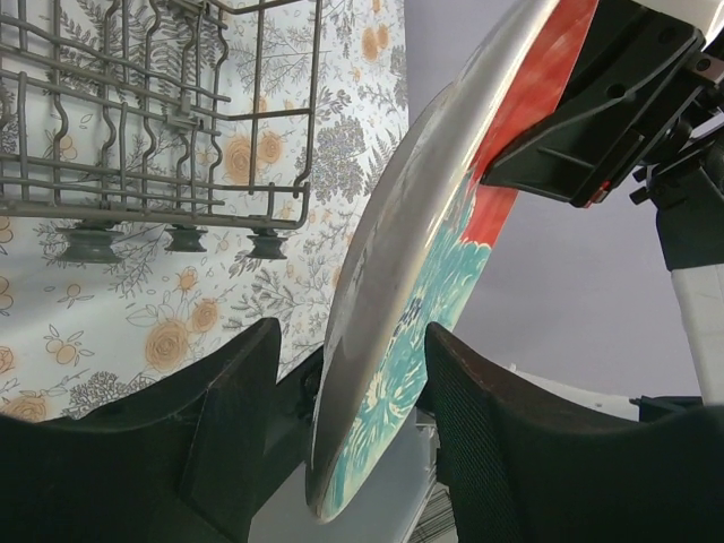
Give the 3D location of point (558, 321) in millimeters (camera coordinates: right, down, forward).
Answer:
(338, 76, 727)

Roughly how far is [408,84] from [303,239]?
356 mm

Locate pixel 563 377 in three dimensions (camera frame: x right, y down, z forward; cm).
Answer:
(35.9, 17.3, 75.0)

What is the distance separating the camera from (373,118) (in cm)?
59.6

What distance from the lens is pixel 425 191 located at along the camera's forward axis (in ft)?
0.38

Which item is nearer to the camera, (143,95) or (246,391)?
(246,391)

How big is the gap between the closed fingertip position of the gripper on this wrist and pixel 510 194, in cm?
16.3

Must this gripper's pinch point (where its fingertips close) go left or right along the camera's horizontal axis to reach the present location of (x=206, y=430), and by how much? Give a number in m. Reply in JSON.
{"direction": "left", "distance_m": 0.026}

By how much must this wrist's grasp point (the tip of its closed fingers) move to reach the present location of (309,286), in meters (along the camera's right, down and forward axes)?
(-0.049, -0.005, 0.364)

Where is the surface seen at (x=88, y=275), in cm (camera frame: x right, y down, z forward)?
(-17.6, 0.0, 29.3)

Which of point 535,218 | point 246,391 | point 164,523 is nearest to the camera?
point 164,523

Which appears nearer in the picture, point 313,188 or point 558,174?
point 558,174

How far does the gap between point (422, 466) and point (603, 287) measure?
535 millimetres

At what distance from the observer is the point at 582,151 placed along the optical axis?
0.770ft

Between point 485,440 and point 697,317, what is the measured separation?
1.196 ft

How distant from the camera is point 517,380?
0.09 metres

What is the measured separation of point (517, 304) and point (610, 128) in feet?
1.83

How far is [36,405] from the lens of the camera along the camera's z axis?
0.27m

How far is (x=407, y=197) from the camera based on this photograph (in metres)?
0.12

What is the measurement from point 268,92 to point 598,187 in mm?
304

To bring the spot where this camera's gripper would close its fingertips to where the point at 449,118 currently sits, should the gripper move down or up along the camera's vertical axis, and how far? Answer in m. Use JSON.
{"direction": "up", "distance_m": 0.060}

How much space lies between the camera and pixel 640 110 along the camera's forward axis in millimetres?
224

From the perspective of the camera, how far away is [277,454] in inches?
19.54

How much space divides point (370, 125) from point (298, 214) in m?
0.19

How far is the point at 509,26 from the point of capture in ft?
0.40

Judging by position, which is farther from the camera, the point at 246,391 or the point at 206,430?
the point at 246,391

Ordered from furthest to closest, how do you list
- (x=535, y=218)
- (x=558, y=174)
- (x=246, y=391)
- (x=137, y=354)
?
(x=535, y=218) > (x=137, y=354) > (x=558, y=174) > (x=246, y=391)
